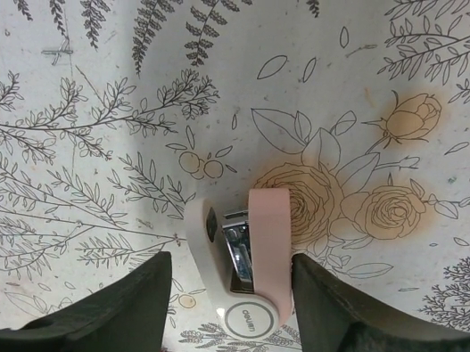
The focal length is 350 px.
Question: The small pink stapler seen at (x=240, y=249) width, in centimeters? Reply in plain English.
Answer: Side to side, the width of the small pink stapler seen at (x=240, y=249) is about 3.6 cm.

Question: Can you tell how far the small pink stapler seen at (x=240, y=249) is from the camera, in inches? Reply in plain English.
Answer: The small pink stapler seen at (x=240, y=249) sits 5.5 in from the camera.

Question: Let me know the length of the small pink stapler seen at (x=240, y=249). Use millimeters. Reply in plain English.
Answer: Taking its longest dimension, the small pink stapler seen at (x=240, y=249) measures about 56 mm.

